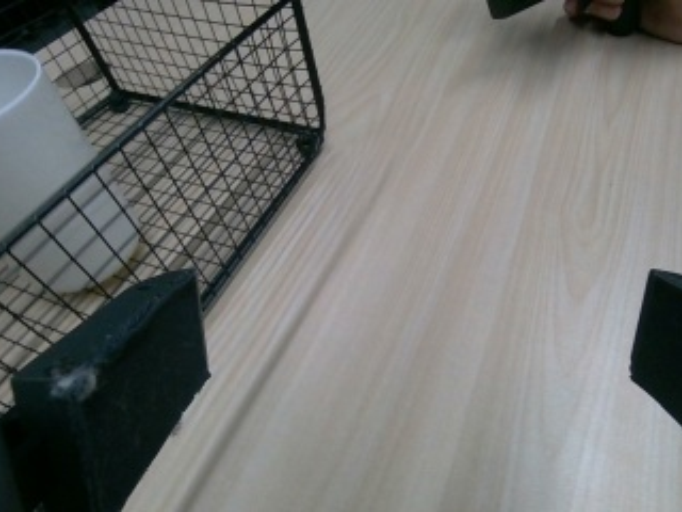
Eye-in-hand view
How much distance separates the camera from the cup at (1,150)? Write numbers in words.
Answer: nineteen centimetres
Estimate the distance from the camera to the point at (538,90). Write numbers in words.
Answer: thirty-four centimetres
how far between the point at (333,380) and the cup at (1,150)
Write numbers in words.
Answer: seventeen centimetres
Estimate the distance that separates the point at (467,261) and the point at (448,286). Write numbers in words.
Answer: two centimetres
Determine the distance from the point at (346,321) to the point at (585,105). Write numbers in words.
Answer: twenty-four centimetres
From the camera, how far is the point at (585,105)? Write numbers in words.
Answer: thirty-two centimetres
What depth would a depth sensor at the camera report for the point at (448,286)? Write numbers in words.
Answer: twenty-four centimetres
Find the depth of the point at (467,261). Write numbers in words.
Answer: twenty-five centimetres
